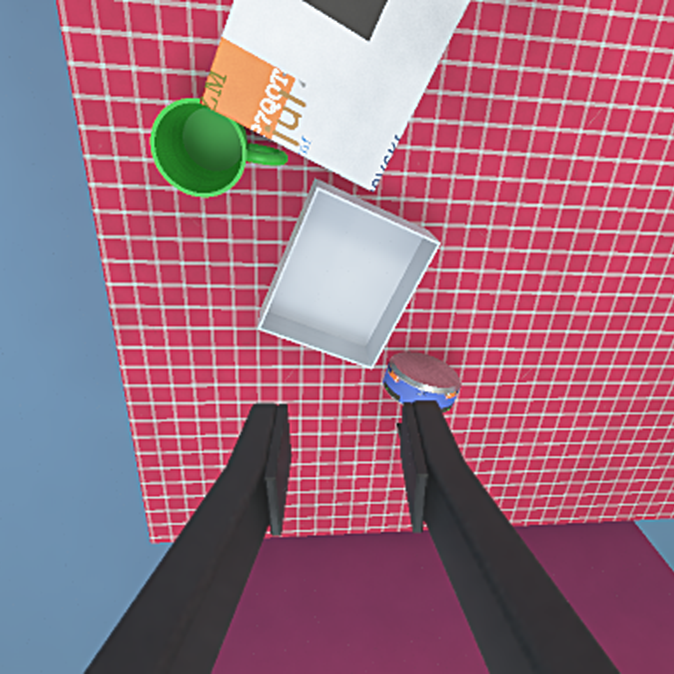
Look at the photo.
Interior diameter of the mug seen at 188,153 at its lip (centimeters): 6.7
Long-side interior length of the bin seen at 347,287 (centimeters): 15.0
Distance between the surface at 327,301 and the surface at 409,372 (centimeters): 12.1
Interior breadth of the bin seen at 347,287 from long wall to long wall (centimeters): 12.7
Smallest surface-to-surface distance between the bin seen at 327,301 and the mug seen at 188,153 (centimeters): 3.4
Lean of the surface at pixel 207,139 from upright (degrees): 90
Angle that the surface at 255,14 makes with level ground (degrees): 0
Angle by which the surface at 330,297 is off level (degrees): 0
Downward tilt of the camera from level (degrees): 62
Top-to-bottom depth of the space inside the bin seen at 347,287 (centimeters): 4.6
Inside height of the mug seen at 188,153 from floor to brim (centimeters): 8.0
